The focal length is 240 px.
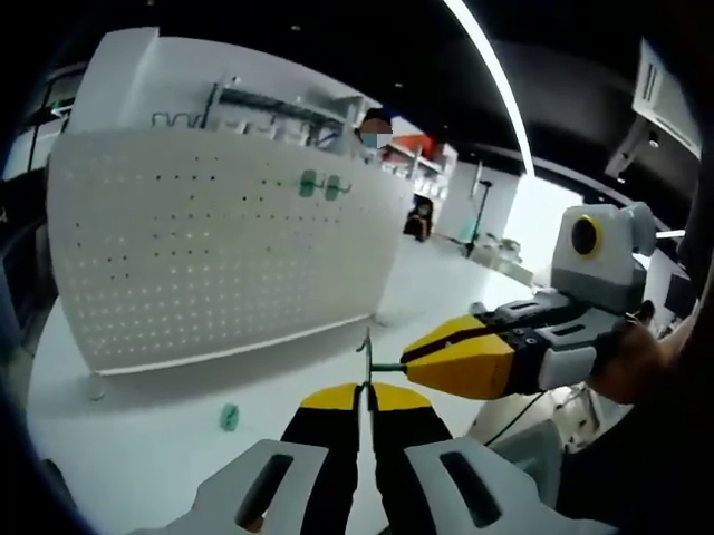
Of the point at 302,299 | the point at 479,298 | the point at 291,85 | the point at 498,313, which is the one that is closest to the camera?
the point at 498,313

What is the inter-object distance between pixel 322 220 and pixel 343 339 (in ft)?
0.894

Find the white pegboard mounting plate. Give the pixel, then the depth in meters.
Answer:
[223,256], 0.307 meters

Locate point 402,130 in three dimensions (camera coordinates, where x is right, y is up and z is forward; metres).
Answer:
(0.765, 2.618, 3.790)

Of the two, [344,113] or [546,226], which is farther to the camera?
[546,226]

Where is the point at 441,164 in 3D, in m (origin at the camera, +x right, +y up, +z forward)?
(1.653, 2.219, 4.324)

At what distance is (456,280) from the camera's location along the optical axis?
3.907 ft

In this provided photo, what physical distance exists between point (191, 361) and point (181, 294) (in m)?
0.137

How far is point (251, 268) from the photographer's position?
350 millimetres

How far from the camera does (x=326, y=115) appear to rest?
7.363 ft

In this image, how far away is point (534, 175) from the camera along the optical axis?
13.334ft

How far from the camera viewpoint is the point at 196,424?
8.84 inches

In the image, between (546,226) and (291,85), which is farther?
(546,226)

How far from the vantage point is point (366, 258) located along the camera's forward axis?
1.763 feet

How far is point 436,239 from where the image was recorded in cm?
248.0

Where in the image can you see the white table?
(133, 446)

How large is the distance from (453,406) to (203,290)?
49.1 centimetres

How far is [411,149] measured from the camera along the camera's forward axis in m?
3.938

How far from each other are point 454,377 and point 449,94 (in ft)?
12.301
